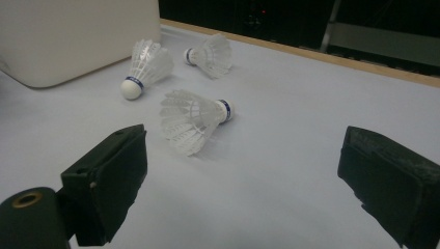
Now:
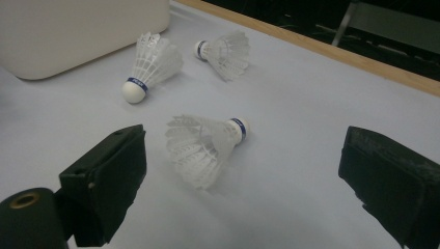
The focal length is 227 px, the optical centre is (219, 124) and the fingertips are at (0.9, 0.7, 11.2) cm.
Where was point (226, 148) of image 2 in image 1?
[213, 123]
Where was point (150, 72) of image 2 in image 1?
[145, 71]
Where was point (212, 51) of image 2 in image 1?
[198, 54]
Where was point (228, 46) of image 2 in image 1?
[213, 50]
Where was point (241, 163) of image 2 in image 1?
[228, 137]
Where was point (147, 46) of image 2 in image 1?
[142, 50]
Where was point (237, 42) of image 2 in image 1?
[220, 46]
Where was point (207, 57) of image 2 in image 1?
[194, 61]
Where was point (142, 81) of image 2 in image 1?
[138, 79]
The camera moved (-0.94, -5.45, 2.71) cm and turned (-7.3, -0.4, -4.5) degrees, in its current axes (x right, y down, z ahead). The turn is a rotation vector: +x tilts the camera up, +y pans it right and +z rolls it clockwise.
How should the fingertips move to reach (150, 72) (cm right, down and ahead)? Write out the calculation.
Same point in image 1: (145, 71)
Lens distortion: small
Corrected for the turn = (145, 71) rotated by (7.3, 0.4, 4.5) degrees = (149, 34)
Disparity in y = 34 - 72 = -38 px
Pixels from centre = 34 - 124 = -90 px
Depth = (focal length * move down - pixels from centre * move ahead) / disparity = (227 * (-5.45) - (-90) * 2.71) / (-38) = (-1237.15 - (-243.9)) / (-38) = -993.25 / (-38) = 26.1 cm
Right of the camera = (x - centre x) * depth / focal length = (150 - 219) * 26.1 / 227 = -7.9 cm
Down from the camera = (y - centre y) * depth / focal length = (72 - 124) * 26.1 / 227 = -6.0 cm
Offset = (right, down, depth) - fingertips = (-7.9, -6.0, 26.1) - (0.9, 0.7, 11.2) = (-8.8, -6.7, 14.9) cm
If I closed now, would that point be between the fingertips? no
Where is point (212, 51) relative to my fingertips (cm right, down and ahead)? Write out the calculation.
Same point in image 1: (198, 54)
Lens distortion: small
Corrected for the turn = (198, 54) rotated by (7.3, 0.4, 4.5) degrees = (206, 19)
Disparity in y = 19 - 51 = -32 px
Pixels from centre = 19 - 124 = -105 px
Depth = (focal length * move down - pixels from centre * move ahead) / disparity = (227 * (-5.45) - (-105) * 2.71) / (-32) = (-1237.15 - (-284.55)) / (-32) = -952.6 / (-32) = 29.8 cm
Right of the camera = (x - centre x) * depth / focal length = (212 - 219) * 29.8 / 227 = -0.9 cm
Down from the camera = (y - centre y) * depth / focal length = (51 - 124) * 29.8 / 227 = -9.6 cm
Offset = (right, down, depth) - fingertips = (-0.9, -9.6, 29.8) - (0.9, 0.7, 11.2) = (-1.8, -10.3, 18.6) cm
If I closed now, would that point be between the fingertips? no
